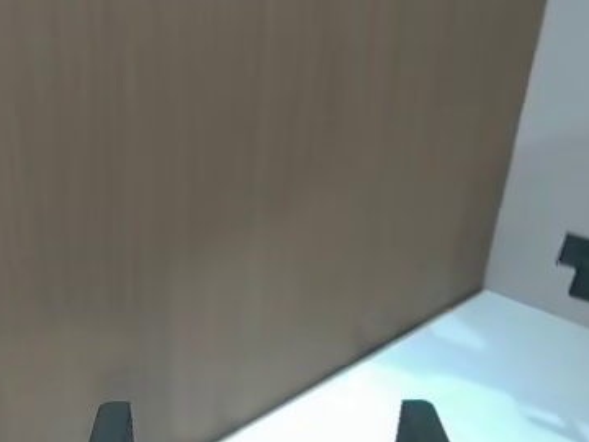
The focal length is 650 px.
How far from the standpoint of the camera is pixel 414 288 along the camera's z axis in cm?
82.7

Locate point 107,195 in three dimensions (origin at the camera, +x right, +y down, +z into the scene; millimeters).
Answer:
(-126, -17, 427)

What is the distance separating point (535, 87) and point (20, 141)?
0.689m

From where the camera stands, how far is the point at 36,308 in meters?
0.409

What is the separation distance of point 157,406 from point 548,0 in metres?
0.669

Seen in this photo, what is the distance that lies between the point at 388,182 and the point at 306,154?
149mm

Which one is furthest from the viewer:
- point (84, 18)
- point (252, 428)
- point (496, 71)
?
point (496, 71)

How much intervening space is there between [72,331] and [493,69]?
58.0 centimetres

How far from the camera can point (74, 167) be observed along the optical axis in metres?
0.402

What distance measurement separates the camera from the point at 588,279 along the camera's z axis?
40.3 cm

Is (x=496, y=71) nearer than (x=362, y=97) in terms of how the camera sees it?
No

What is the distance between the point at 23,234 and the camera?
0.387 meters

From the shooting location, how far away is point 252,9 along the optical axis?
47.8 centimetres

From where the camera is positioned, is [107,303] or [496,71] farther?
[496,71]

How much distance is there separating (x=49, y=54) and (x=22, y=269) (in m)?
0.131

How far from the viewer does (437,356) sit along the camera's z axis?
0.812 metres

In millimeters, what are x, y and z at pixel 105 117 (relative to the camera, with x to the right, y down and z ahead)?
(-120, -66, 409)

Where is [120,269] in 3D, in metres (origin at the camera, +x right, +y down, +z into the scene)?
(-0.125, 0.035, 0.454)

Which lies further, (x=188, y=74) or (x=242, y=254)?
(x=242, y=254)

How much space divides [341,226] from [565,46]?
39.2 cm

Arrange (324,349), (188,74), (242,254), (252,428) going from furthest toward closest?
1. (324,349)
2. (252,428)
3. (242,254)
4. (188,74)

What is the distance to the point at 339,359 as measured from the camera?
0.735 metres

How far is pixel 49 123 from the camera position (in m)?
0.381
